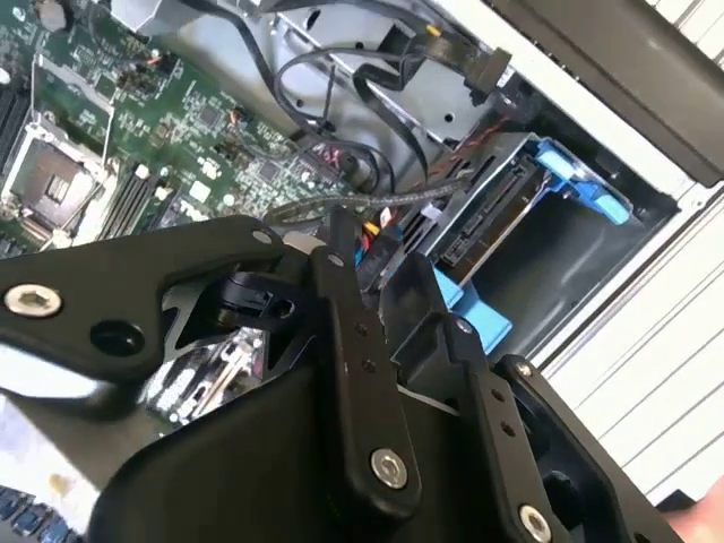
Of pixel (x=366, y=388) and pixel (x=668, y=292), pixel (x=668, y=292) is lower.
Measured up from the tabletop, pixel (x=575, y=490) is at 10.8 in.
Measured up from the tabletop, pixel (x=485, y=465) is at 11.3 in.
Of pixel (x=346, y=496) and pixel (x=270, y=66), pixel (x=270, y=66) is lower.
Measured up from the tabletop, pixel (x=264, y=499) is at 12.0 in.
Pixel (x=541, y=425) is 10.2 in above the tabletop.
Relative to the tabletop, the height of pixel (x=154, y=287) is 11.1 in.
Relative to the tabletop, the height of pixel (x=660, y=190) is 6.3 in.
